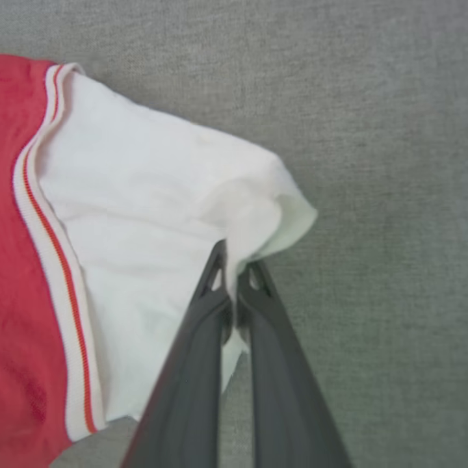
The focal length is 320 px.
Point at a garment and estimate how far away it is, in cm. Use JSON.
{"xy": [31, 203], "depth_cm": 14.3}
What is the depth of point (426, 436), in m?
0.115
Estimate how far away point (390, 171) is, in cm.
12.0
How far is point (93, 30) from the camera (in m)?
0.151
